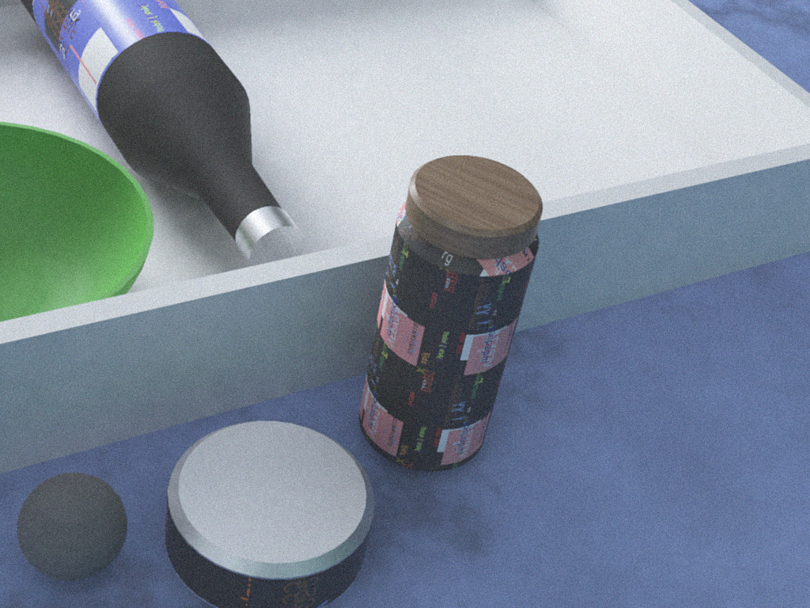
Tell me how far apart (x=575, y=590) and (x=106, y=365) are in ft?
0.733

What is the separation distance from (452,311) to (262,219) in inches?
5.67

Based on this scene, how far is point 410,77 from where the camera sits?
877 millimetres

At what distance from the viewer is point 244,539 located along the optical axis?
0.520 meters

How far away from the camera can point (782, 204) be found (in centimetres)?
75.1

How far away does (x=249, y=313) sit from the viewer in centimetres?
58.5

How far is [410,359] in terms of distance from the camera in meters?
0.564

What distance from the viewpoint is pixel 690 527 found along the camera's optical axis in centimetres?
61.1

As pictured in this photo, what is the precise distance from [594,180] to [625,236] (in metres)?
0.130

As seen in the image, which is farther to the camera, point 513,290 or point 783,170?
point 783,170

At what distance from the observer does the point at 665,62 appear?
0.879 metres

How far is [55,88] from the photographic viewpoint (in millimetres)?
800

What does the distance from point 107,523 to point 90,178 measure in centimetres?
22.7

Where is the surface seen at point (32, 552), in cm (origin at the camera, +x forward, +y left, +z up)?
(51.2, 14.4, -9.6)

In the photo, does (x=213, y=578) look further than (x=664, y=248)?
No

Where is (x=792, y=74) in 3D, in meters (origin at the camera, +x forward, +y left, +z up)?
(0.975, -0.286, 0.169)

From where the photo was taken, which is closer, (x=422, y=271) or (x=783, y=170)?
(x=422, y=271)
